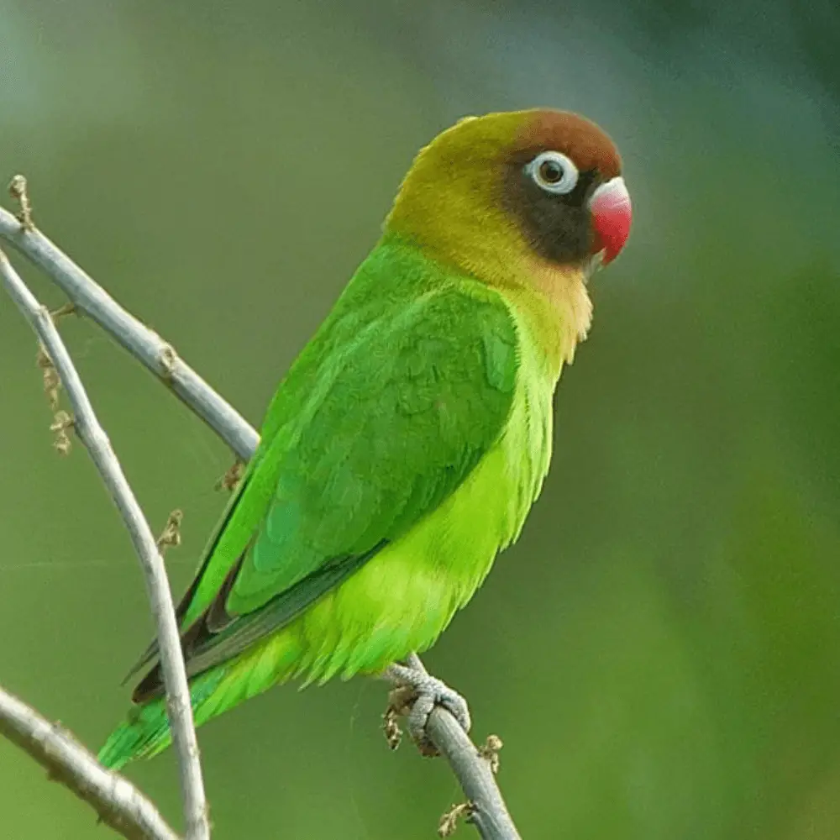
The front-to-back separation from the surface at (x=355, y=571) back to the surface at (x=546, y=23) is 75 mm.
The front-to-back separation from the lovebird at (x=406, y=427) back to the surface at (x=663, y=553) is 84 mm.
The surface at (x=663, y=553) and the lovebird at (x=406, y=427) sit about 103 mm from each other.
